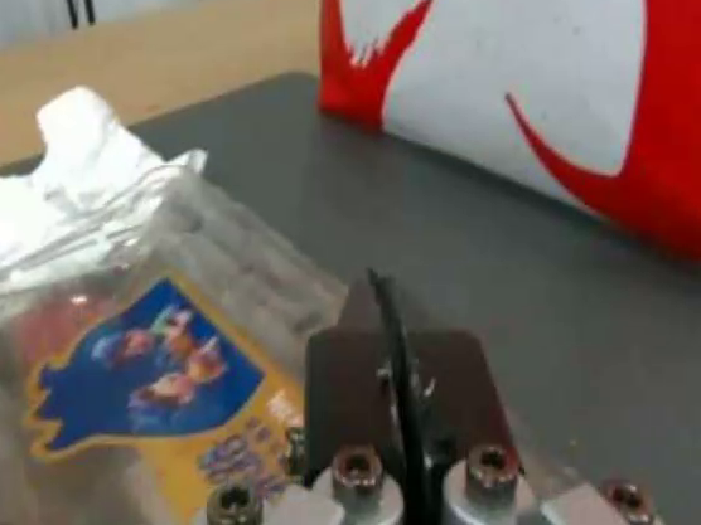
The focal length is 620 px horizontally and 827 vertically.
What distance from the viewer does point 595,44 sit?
0.226 m

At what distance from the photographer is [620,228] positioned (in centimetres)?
26.8

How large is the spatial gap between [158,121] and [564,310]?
0.276 metres

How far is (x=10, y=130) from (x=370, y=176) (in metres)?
0.253

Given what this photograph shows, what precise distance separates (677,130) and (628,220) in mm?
42

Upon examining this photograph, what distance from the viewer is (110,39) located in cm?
56.1

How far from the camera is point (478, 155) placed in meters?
0.300

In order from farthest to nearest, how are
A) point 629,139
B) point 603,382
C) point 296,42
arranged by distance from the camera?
point 296,42 → point 629,139 → point 603,382

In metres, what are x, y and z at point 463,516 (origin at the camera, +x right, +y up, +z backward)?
(0.016, -0.028, -0.088)

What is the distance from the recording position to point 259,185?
31.9 centimetres

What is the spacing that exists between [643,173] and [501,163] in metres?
0.067

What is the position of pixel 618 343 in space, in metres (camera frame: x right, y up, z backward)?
(0.093, -0.021, -0.217)

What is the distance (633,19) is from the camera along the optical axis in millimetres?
215

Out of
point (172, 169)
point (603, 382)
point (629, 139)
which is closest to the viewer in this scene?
point (603, 382)

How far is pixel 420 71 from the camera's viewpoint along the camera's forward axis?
0.297 meters

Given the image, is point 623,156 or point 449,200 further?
point 449,200

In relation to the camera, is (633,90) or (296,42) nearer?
(633,90)

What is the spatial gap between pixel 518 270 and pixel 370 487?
0.178 meters

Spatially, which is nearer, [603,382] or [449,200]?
[603,382]

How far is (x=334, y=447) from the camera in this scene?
0.099 m

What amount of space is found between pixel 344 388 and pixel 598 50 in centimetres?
16.4

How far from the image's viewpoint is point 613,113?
235 mm

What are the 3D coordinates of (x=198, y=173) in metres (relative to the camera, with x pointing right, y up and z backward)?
(-0.075, 0.033, -0.302)
